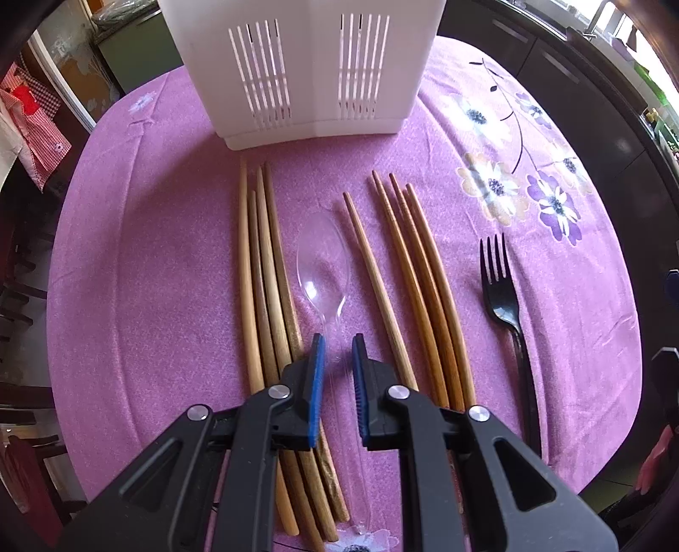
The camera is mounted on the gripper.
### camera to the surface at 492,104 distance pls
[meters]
0.191 m

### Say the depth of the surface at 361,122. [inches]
6.0 in

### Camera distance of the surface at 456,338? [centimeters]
12.8 cm

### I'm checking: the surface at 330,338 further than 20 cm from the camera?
nope

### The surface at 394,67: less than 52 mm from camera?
nope

